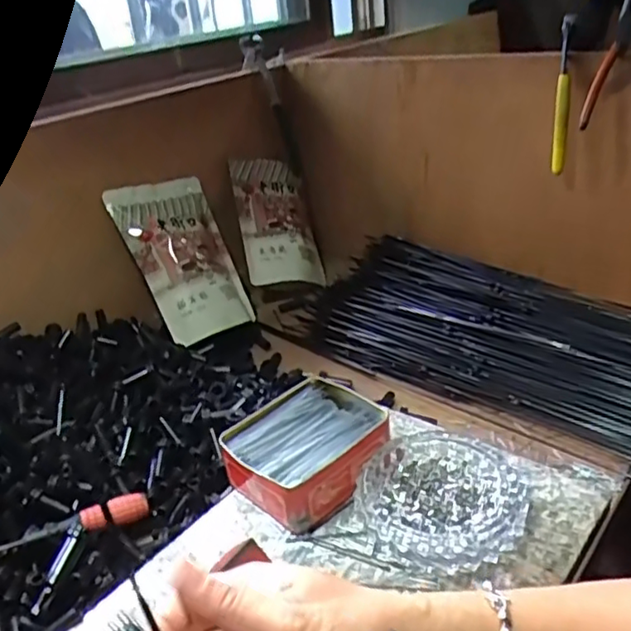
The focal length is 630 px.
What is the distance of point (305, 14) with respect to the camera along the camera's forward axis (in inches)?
44.30

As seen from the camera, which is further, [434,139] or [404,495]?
[434,139]

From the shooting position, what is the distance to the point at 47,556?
504 millimetres

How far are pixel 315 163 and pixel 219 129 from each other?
0.173 m

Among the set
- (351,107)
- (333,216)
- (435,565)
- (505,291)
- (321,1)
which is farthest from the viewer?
(321,1)

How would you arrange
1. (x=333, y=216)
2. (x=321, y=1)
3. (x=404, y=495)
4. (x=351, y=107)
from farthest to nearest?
(x=321, y=1) > (x=333, y=216) > (x=351, y=107) > (x=404, y=495)

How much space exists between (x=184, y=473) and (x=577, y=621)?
368 millimetres

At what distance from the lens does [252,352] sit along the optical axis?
0.787 meters

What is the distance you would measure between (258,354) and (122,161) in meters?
0.307

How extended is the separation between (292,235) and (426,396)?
1.156ft

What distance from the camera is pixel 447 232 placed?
1011 millimetres

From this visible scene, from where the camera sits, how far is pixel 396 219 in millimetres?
1017

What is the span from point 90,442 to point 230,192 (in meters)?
0.432

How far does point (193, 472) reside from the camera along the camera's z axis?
1.837 ft

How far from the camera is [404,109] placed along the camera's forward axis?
83.5 cm

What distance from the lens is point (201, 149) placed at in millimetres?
853

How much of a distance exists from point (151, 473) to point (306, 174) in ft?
1.937

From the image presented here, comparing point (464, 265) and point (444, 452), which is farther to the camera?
point (464, 265)

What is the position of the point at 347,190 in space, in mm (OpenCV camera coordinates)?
(51, -201, 1005)

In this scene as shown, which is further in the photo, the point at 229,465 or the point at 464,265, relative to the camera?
the point at 464,265

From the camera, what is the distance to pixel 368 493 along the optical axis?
1.589ft

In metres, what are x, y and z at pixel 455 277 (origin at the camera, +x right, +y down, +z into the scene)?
(0.181, -0.049, 0.813)

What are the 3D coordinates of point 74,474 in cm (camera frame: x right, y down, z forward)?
(-20.9, 13.8, 54.4)
